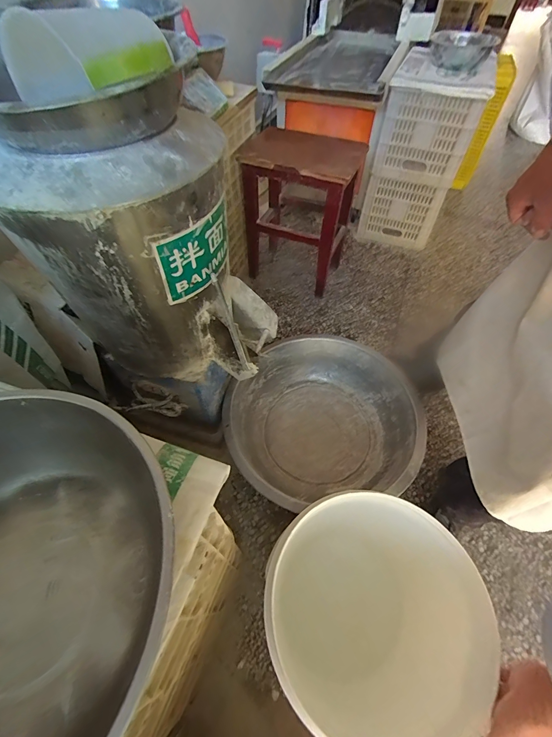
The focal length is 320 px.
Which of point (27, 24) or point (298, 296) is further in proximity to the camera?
point (298, 296)

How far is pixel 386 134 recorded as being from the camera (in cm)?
127.1

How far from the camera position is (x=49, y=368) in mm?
716

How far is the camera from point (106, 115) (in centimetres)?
35.4

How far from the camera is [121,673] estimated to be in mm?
242

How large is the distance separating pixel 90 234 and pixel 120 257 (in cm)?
4.4

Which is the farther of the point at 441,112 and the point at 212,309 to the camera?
the point at 441,112

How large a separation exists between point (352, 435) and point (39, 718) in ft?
2.848

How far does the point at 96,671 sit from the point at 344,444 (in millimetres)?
810

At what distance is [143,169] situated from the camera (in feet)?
1.270

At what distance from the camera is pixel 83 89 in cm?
51.2

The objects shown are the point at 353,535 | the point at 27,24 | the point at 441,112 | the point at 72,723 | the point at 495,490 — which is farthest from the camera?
the point at 441,112

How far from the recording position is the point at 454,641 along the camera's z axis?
565 mm

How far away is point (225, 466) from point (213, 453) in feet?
2.061

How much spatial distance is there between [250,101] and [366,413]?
1053 mm

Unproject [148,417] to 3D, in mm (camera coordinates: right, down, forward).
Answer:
(-384, 147, 968)

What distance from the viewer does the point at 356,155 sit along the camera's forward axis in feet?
3.237

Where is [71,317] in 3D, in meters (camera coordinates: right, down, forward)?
(-0.442, -0.111, 0.699)

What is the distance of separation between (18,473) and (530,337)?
28.58 inches

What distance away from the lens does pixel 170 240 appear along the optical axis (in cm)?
45.1

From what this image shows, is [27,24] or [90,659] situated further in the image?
[27,24]

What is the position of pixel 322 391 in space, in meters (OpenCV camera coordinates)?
(0.155, 0.078, 1.084)

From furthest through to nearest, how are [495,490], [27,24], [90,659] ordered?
[495,490] > [27,24] > [90,659]
